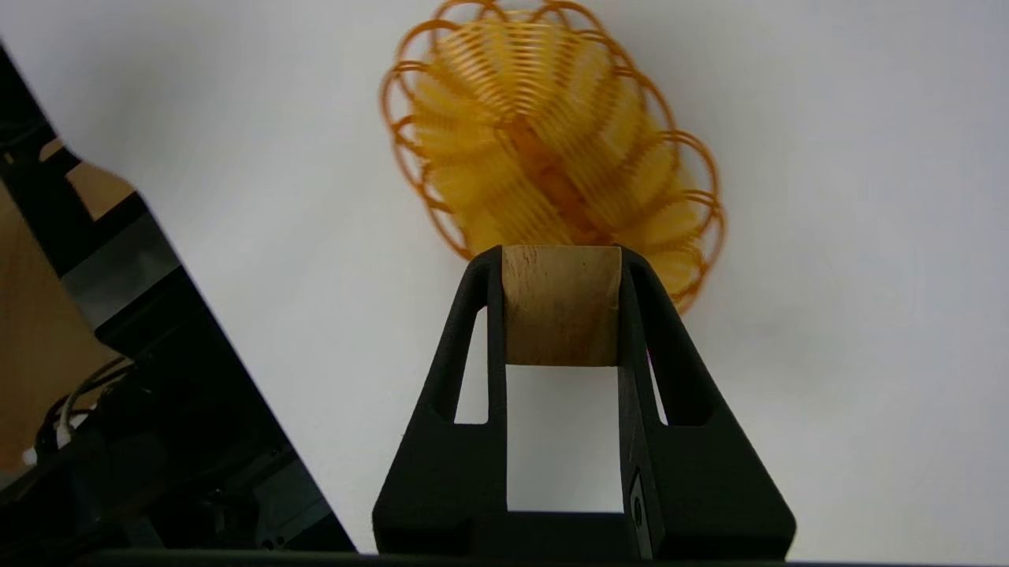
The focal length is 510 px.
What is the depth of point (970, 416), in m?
0.262
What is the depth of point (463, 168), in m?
0.269
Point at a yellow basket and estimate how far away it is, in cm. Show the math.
Location: (538, 138)
Endpoints: (381, 96), (717, 179)
Apparent size = √((717 - 381)² + (179 - 96)²) = 346 px
Real size ≈ 19.9 cm
Depth = focal length × real size / apparent size = 510 × 19.9 / 346 = 29.3 cm
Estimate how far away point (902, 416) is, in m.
0.265
